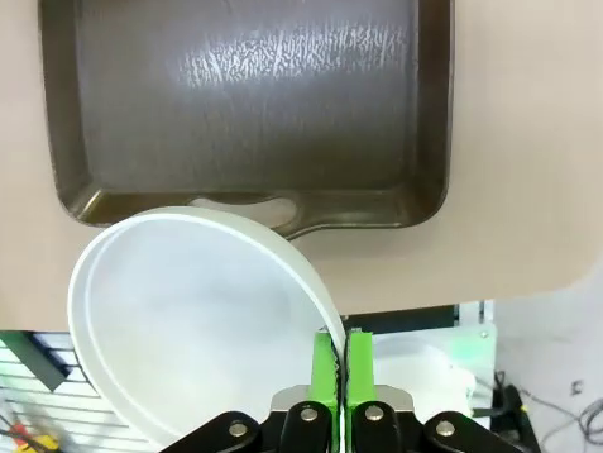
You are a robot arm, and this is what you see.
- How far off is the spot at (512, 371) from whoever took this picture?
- About 138.2 cm.
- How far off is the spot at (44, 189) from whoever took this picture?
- About 35.6 cm.
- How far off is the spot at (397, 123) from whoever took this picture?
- About 30.5 cm.
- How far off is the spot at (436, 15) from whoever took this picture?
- About 26.6 cm.
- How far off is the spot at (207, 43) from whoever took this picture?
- About 29.8 cm.
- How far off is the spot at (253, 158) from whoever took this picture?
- About 32.5 cm.
